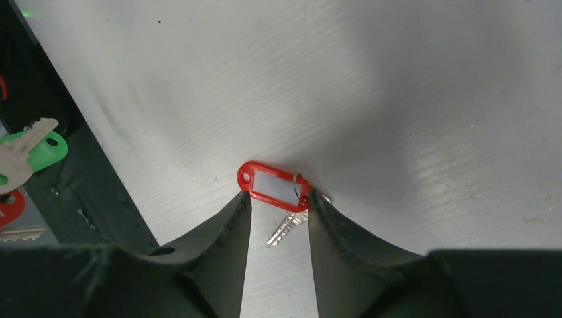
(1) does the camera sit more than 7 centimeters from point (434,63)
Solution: Yes
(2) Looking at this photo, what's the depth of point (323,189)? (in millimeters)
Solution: 166 millimeters
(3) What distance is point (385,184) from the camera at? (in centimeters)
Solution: 15.2 centimeters
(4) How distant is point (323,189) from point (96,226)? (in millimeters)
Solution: 217 millimeters
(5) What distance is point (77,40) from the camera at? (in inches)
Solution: 7.9 inches
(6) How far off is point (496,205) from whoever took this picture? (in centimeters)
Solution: 13.5 centimeters
